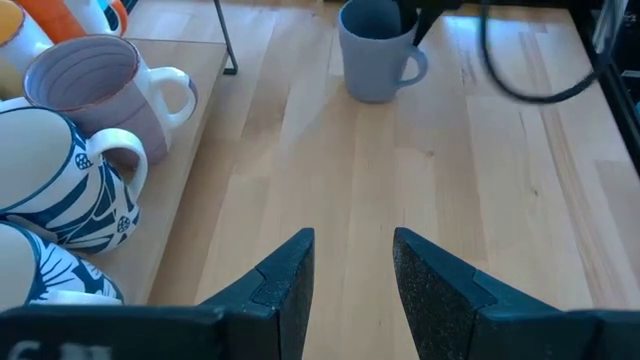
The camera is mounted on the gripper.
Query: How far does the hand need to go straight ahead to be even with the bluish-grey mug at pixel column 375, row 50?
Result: 286 millimeters.
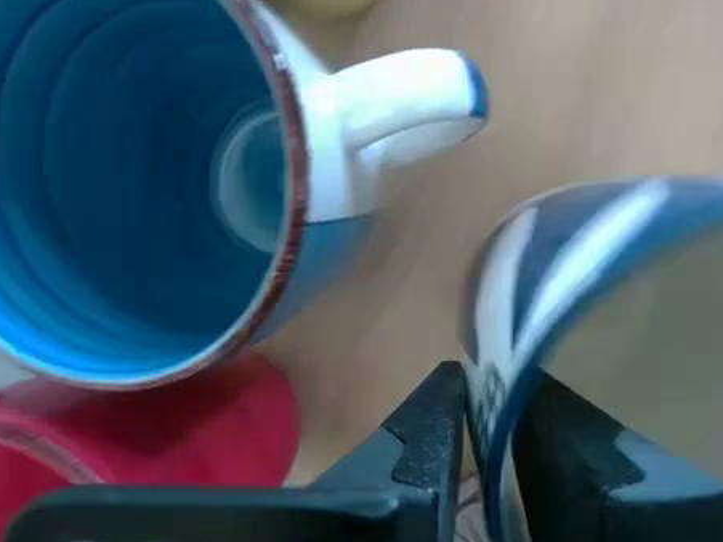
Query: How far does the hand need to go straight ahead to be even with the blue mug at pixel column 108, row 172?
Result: 43 millimeters.
